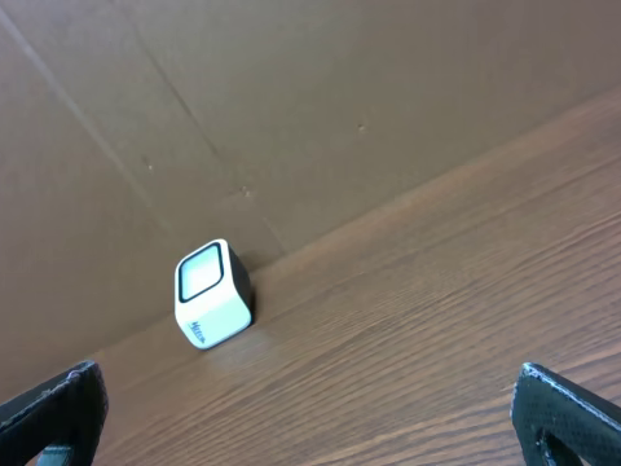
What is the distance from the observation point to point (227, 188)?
635 mm

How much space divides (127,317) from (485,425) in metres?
0.655

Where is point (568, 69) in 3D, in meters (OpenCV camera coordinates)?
(0.336, -0.213, 0.543)

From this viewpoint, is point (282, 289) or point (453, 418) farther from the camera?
point (282, 289)

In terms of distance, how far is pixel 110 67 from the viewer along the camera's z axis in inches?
22.21

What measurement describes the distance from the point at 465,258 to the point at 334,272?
0.174 m

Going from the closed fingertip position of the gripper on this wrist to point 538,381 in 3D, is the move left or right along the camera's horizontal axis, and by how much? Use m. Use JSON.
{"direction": "right", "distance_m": 0.048}

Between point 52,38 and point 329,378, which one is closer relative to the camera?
point 329,378

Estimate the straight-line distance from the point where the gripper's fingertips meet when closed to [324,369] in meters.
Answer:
0.319

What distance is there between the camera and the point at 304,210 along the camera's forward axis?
64.6 centimetres

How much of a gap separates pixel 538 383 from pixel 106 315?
79.5cm

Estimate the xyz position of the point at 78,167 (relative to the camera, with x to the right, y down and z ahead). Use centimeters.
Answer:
(-35.2, -9.9, 63.0)

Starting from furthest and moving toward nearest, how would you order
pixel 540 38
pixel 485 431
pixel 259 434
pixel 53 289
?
pixel 53 289, pixel 540 38, pixel 259 434, pixel 485 431

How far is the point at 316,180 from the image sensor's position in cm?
62.4

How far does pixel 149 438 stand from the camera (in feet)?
1.499

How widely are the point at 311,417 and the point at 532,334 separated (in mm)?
189

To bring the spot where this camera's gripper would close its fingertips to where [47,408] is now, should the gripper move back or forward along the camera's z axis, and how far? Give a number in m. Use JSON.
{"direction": "back", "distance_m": 0.021}

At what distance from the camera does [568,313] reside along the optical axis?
12.14 inches

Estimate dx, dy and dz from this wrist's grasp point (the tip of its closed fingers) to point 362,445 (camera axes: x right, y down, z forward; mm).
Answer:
(39, 122, 213)

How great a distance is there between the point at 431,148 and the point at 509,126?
10.8cm

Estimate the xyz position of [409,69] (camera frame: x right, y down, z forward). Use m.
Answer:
(0.130, -0.215, 0.550)

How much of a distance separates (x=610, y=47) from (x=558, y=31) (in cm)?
7.1

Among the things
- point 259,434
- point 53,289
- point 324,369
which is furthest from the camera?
point 53,289

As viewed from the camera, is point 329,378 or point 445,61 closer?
point 329,378

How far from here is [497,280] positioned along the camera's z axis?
0.376 metres

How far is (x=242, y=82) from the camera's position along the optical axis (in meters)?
0.566

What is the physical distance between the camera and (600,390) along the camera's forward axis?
0.829 ft
